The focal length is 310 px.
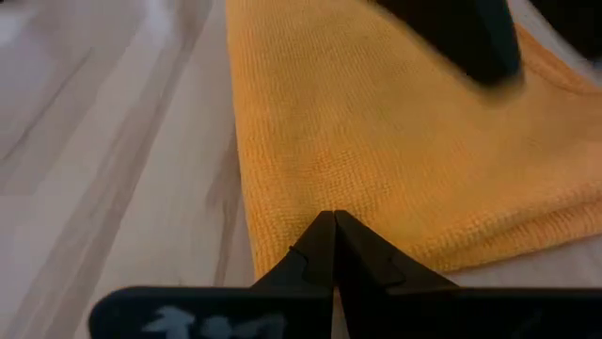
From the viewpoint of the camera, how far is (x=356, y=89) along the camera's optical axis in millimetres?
139

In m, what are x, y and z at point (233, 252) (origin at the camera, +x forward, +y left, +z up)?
(0.103, 0.023, -0.028)

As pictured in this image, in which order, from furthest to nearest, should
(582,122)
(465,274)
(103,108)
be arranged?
1. (103,108)
2. (582,122)
3. (465,274)

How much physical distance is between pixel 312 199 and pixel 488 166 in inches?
2.72

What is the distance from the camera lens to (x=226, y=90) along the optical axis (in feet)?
0.478

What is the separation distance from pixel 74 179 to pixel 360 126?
120mm

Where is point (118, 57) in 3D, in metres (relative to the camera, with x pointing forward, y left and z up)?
(0.163, 0.100, 0.061)

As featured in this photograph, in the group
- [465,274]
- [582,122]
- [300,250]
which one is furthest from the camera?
[582,122]

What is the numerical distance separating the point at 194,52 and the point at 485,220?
0.156 m

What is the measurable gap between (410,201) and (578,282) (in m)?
0.055

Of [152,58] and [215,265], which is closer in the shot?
[215,265]

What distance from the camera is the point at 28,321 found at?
0.313 feet

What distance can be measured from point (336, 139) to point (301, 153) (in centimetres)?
1.6

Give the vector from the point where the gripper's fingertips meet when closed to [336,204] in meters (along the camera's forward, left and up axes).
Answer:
(0.001, -0.002, 0.006)

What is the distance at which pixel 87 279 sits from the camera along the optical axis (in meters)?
0.101

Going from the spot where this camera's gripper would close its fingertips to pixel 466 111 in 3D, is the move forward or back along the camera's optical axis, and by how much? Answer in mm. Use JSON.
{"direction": "forward", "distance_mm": 21}

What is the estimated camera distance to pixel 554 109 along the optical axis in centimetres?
12.6

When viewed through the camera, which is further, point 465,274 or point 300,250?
point 465,274

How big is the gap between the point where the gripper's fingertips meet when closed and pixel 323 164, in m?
0.023

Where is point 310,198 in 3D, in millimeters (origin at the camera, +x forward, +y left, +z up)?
(111, -3, -10)

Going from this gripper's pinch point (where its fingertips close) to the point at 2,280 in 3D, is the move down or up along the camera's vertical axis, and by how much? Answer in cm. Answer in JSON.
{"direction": "down", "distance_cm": 1.9}

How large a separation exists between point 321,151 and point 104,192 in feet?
0.285

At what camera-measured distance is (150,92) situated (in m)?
0.147

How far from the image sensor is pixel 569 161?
11.2 centimetres

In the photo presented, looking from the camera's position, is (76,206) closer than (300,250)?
No

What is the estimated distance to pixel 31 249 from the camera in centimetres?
10.8

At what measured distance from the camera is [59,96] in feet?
0.493
